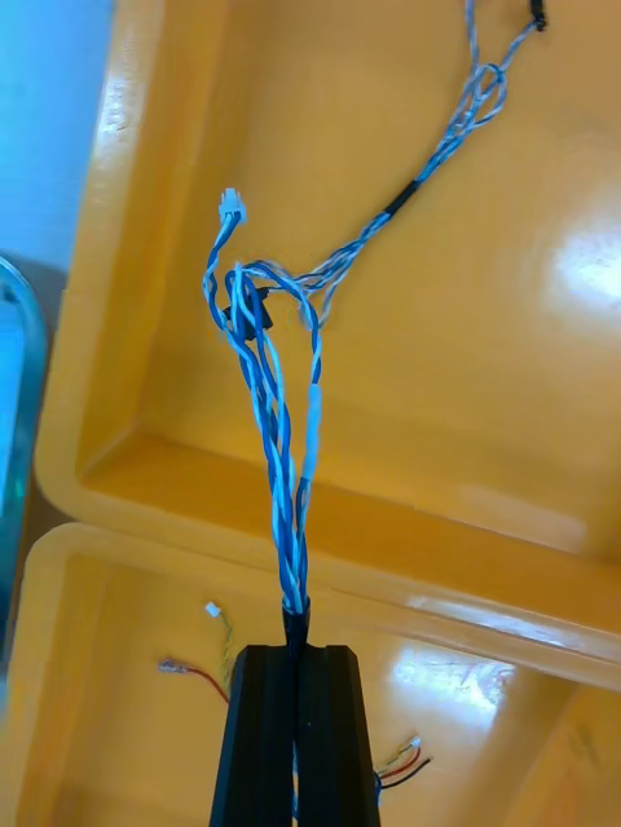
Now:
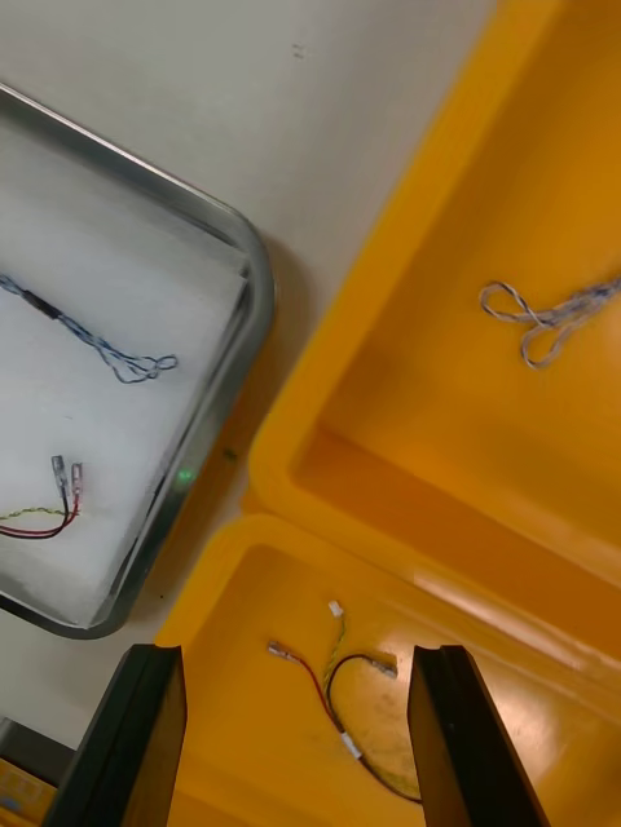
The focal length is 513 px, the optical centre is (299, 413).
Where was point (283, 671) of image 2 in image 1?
[185, 686]
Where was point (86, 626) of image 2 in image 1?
out of view
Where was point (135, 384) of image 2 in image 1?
out of view
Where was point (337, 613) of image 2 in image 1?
[214, 613]
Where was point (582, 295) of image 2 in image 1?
[333, 253]
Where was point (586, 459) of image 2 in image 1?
[393, 404]
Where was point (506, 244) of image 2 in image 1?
[253, 223]
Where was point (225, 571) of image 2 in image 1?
[51, 590]
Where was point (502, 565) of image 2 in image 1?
[327, 521]
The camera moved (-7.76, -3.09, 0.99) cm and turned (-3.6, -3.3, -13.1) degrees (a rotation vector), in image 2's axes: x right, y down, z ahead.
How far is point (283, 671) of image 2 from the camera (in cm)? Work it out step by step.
Same point in image 1: (185, 686)
Lens distortion: small
Without the rotation = (185, 686) rotated by (3.6, 3.3, 13.1) degrees = (166, 615)
Parallax in x = 166 − 283 = -117 px
Pixels from centre = 166 − 299 = -133 px
Depth = (focal length × move right − pixels from centre × move ahead) ÷ parallax = (513 × (-7.76) − (-133) × 0.99) ÷ (-117) = (-3980.88 − (-131.67)) ÷ (-117) = -3849.21 ÷ (-117) = 32.9 cm
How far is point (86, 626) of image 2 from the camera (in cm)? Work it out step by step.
Same point in image 1: out of view, so can't triangulate
Depth by eye ≈ 29.1 cm
